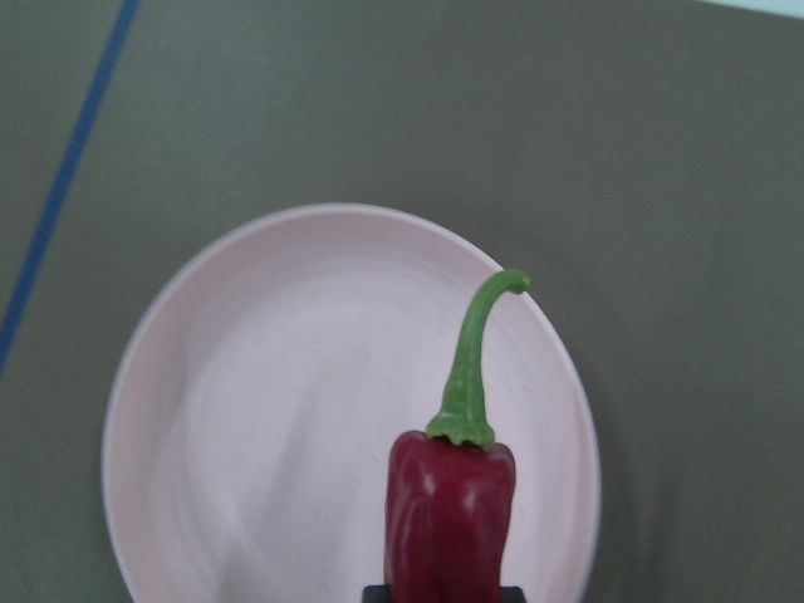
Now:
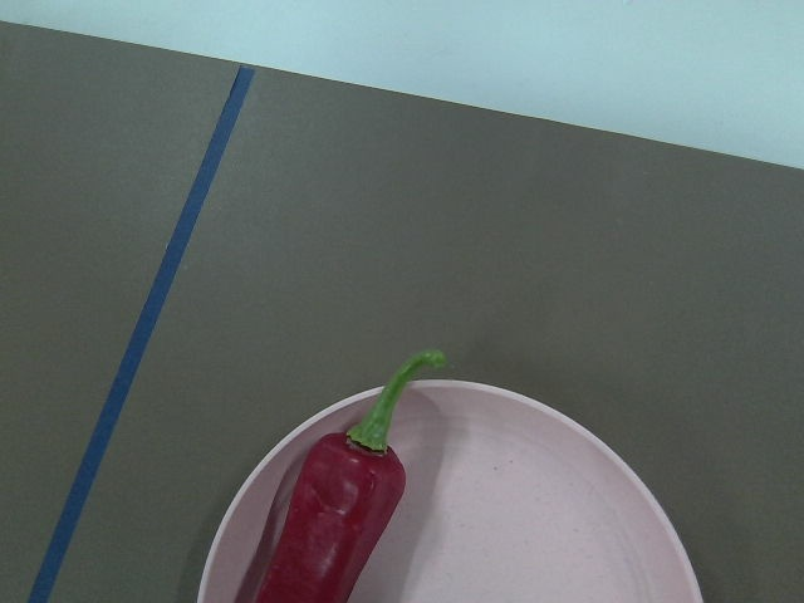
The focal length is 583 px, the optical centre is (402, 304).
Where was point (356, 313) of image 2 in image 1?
[272, 164]
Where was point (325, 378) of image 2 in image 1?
[241, 228]
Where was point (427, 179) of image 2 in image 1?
[346, 30]
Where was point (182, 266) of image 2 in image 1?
[104, 126]
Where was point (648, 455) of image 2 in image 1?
[552, 289]
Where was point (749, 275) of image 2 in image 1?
[660, 112]
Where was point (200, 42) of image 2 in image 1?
out of view
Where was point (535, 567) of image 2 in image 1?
[435, 395]
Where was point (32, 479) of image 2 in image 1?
out of view
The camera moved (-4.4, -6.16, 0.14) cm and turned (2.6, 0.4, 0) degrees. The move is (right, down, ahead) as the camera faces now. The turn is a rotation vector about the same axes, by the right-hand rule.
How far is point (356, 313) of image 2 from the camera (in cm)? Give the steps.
In image 1: (272, 164)
Lens distortion: small
Without the rotation = (272, 164) rotated by (-2.6, -0.4, 0) degrees = (269, 192)
Disparity in y = 192 - 313 = -121 px
Pixels from centre = 192 - 304 = -112 px
Depth = (focal length * move down - pixels from centre * move ahead) / disparity = (583 * (-6.16) - (-112) * 0.14) / (-121) = (-3591.28 - (-15.68)) / (-121) = -3575.6 / (-121) = 29.6 cm
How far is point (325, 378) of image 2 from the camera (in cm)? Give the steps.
In image 1: (241, 228)
Lens distortion: small
Without the rotation = (241, 228) rotated by (-2.6, -0.4, 0) degrees = (237, 255)
Disparity in y = 255 - 378 = -123 px
Pixels from centre = 255 - 304 = -49 px
Depth = (focal length * move down - pixels from centre * move ahead) / disparity = (583 * (-6.16) - (-49) * 0.14) / (-123) = (-3591.28 - (-6.86)) / (-123) = -3584.42 / (-123) = 29.1 cm
